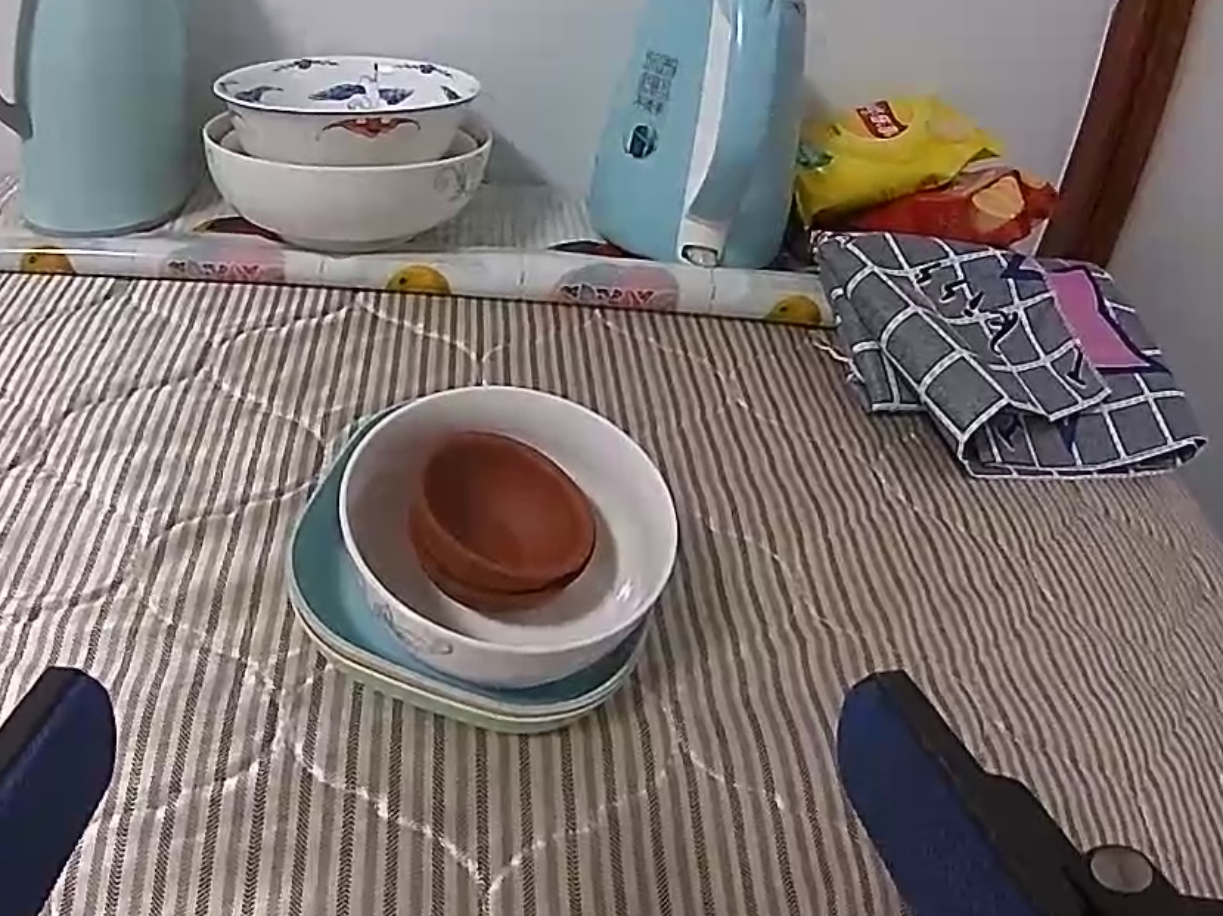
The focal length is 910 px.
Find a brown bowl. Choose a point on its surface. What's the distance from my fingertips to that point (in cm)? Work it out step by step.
Where the fingertips would meet: at (474, 659), depth ~ 13.1 cm
Brown bowl: at (503, 519), depth ~ 34.3 cm
Ahead = object depth - fingertip depth = 34.3 - 13.1 = 21.2 cm
Right of the fingertips ~ 1.1 cm
Down from the fingertips ~ 0.2 cm
Total distance = sqrt(ahead**2 + right**2 + down**2) = sqrt(21.2**2 + 1.1**2 + 0.2**2) = 21.2 cm
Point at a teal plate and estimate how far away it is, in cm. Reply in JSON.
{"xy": [323, 586], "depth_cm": 32.9}
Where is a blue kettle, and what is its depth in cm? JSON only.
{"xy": [692, 180], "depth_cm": 55.5}
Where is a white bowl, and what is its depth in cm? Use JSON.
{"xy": [536, 646], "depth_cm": 28.7}
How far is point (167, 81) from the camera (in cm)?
56.0
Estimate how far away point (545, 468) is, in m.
0.355
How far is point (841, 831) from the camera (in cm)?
30.0
